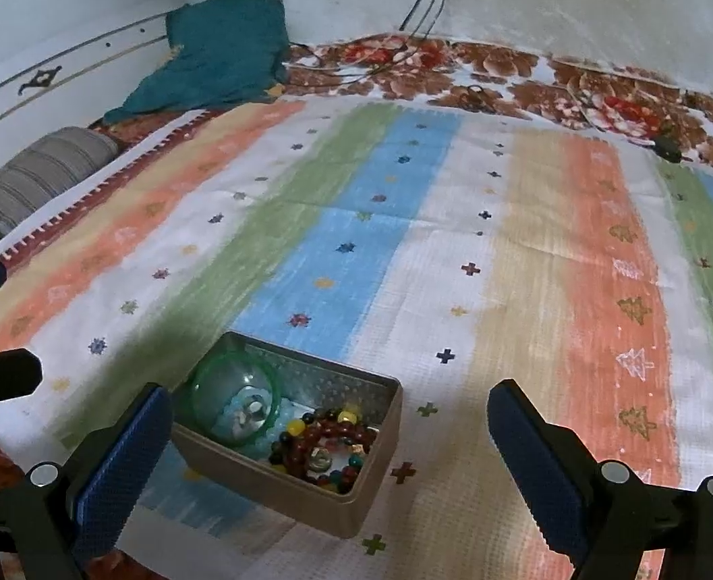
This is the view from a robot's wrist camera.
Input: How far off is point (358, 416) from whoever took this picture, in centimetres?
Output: It's roughly 30.2 centimetres from the lens.
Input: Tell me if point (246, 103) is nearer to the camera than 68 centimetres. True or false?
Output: false
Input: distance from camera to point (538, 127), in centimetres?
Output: Somewhere near 69.6 centimetres.
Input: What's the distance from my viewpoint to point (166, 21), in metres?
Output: Its depth is about 1.060 metres.
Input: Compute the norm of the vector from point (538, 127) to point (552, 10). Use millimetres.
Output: ~409 millimetres
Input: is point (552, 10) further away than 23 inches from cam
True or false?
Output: true
